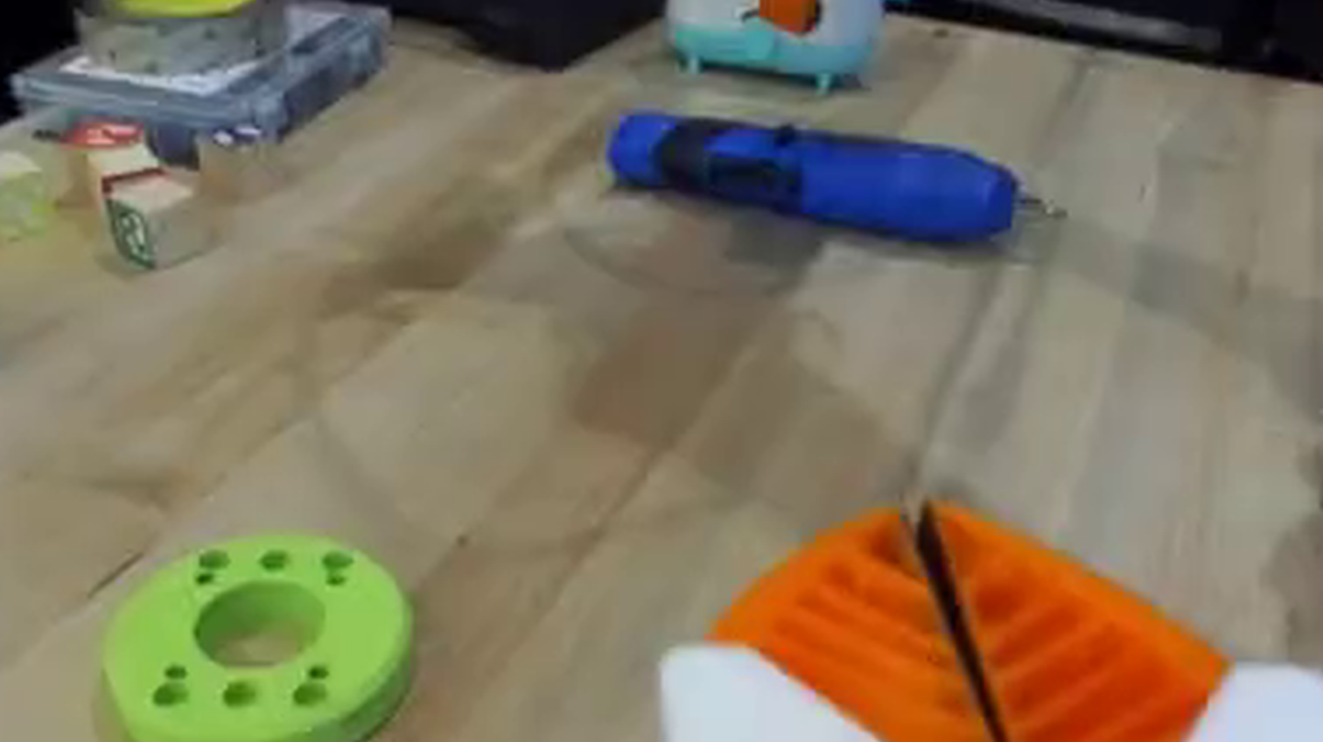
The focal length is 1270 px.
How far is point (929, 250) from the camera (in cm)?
63.2
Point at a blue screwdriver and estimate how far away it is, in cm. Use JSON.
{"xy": [904, 187], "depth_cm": 61.3}
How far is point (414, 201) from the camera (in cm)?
65.5
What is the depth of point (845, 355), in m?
0.550
